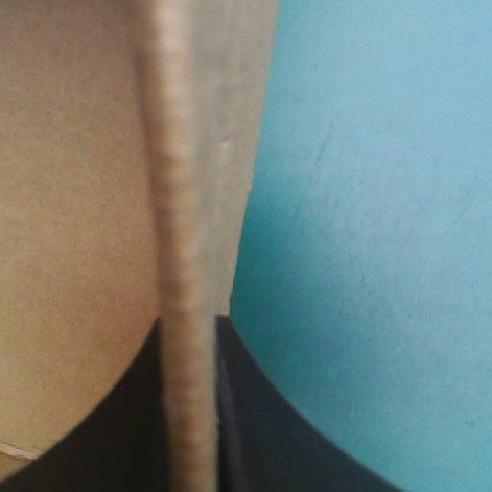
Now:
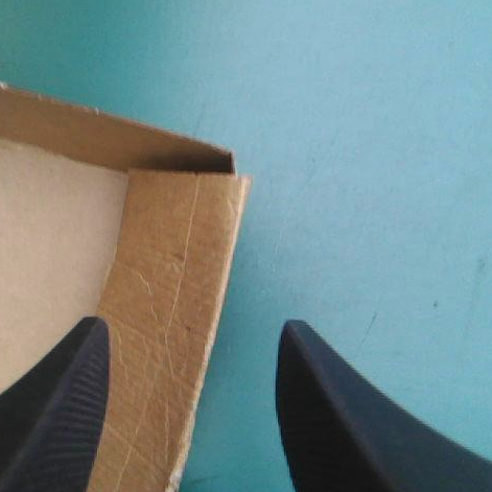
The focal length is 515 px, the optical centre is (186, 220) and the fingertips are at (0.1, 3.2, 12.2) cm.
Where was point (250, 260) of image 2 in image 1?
[383, 307]
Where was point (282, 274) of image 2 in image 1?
[423, 327]
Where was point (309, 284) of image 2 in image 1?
[457, 343]
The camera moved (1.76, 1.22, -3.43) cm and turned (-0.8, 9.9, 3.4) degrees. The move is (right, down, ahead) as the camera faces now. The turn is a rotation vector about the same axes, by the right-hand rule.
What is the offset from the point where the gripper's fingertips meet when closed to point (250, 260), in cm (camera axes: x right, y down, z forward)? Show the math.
Same point in image 1: (383, 307)
Lens distortion: small
With the camera's turn undone = (383, 307) rotated by (0.8, -9.9, -3.4) degrees = (290, 287)
Shift in x = 290 - 250 = 40 px
Pixels from centre = 290 - 186 = 104 px
Depth = (focal length * move right - pixels from centre * move ahead) / shift = (515 * 1.76 - 104 * (-3.43)) / 40 = (906.4 - (-356.72)) / 40 = 1263.12 / 40 = 31.6 cm
Right of the camera = (x - centre x) * depth / focal length = (250 - 186) * 31.6 / 515 = 3.9 cm
Down from the camera = (y - centre y) * depth / focal length = (260 - 220) * 31.6 / 515 = 2.5 cm
Offset = (right, down, depth) - fingertips = (3.9, 2.5, 31.6) - (0.1, 3.2, 12.2) = (3.8, -0.7, 19.4) cm
Between the fingers? no
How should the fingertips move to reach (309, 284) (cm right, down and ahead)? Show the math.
Same point in image 1: (457, 343)
Lens distortion: small
With the camera's turn undone = (457, 343) rotated by (0.8, -9.9, -3.4) degrees = (357, 314)
Shift in x = 357 - 309 = 48 px
Pixels from centre = 357 - 186 = 171 px
Depth = (focal length * move right - pixels from centre * move ahead) / shift = (515 * 1.76 - 171 * (-3.43)) / 48 = (906.4 - (-586.53)) / 48 = 1492.93 / 48 = 31.1 cm
Right of the camera = (x - centre x) * depth / focal length = (309 - 186) * 31.1 / 515 = 7.4 cm
Down from the camera = (y - centre y) * depth / focal length = (284 - 220) * 31.1 / 515 = 3.9 cm
Offset = (right, down, depth) - fingertips = (7.4, 3.9, 31.1) - (0.1, 3.2, 12.2) = (7.3, 0.7, 18.9) cm
Between the fingers? no
